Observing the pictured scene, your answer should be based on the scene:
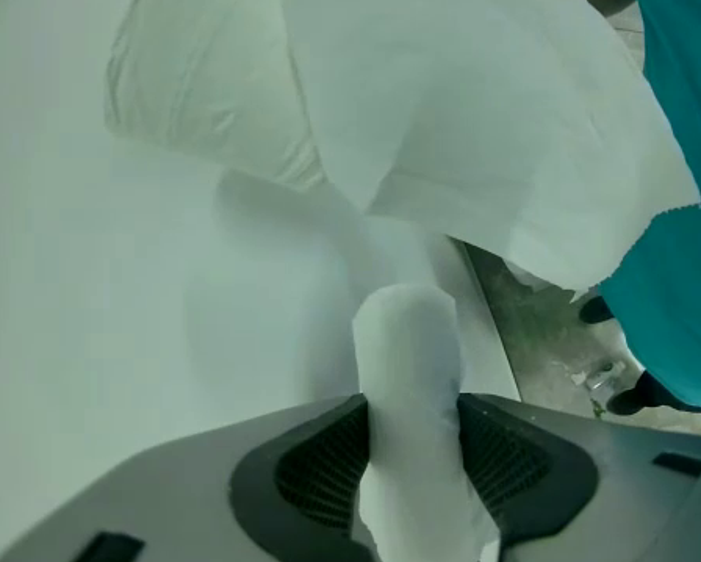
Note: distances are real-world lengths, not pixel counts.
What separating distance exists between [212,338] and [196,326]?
14mm

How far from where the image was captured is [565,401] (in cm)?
76.9

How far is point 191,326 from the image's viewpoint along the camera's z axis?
0.539 ft

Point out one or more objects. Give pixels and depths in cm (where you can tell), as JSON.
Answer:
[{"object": "grey floor", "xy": [535, 346], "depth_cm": 90.7}, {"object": "slim old roll", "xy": [406, 384]}]

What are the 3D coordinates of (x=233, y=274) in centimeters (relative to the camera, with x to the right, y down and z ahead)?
(-10.1, -0.5, 20.4)

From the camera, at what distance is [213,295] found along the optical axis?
0.603ft

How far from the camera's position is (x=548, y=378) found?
0.844 m

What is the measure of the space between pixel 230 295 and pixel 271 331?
4.5 centimetres

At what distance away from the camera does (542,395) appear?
0.848 meters

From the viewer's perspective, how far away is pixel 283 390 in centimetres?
18.7

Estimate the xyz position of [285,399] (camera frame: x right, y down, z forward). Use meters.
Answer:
(-0.055, 0.095, 0.184)

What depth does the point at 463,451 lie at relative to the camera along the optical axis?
0.077 meters

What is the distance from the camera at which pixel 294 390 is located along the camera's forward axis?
192 millimetres
